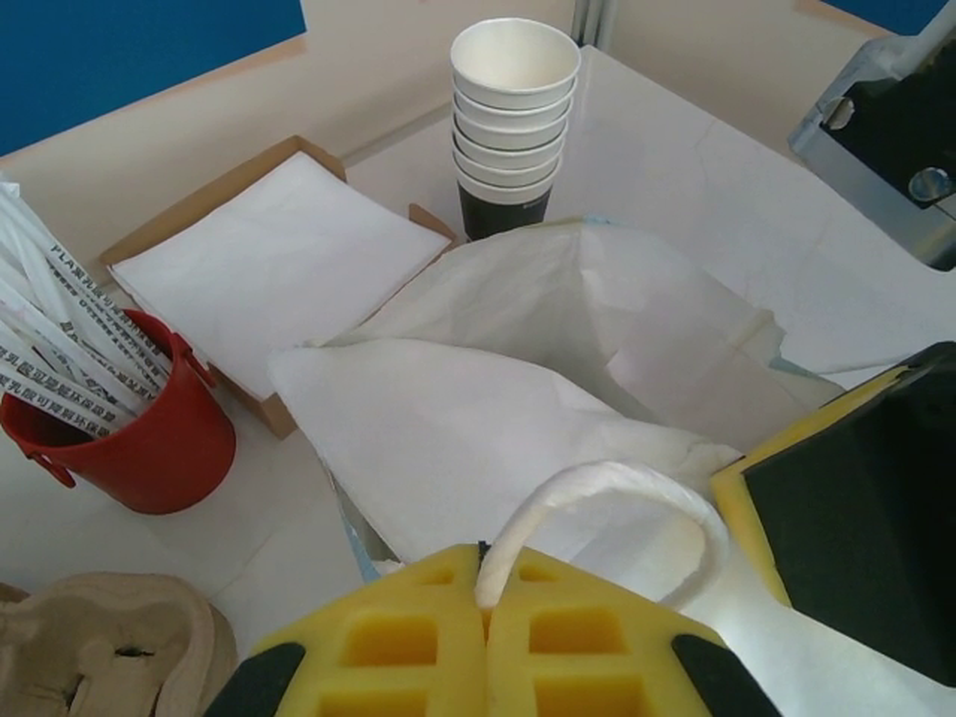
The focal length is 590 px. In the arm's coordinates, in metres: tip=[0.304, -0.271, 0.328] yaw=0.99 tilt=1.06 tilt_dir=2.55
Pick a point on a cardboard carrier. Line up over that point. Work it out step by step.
Cardboard carrier: pixel (105, 657)
Going straight down, the gripper lands at: (488, 576)
Gap right in the image ≈ -0.200 m
Gap up in the image ≈ 0.023 m (measured in the arm's xy plane; from this camera angle, the point appears below the landing spot)
Image right, in the arm's axes = (cos(yaw), sin(yaw)) = (cos(0.99), sin(0.99)) = (0.549, 0.836)
Image up, in the arm's axes = (-sin(yaw), cos(yaw)) = (-0.836, 0.549)
Move = gap right × image right + gap up × image up = -0.200 × (0.549, 0.836) + 0.023 × (-0.836, 0.549) = (-0.129, -0.155) m
Target = tip + move = (0.304, -0.271) + (-0.129, -0.155) = (0.175, -0.426) m
Distance to move = √((-0.129)² + (-0.155)²) = 0.202 m
Lined up to begin with (within 0.02 m)? 0.202 ≥ 0.02, so no
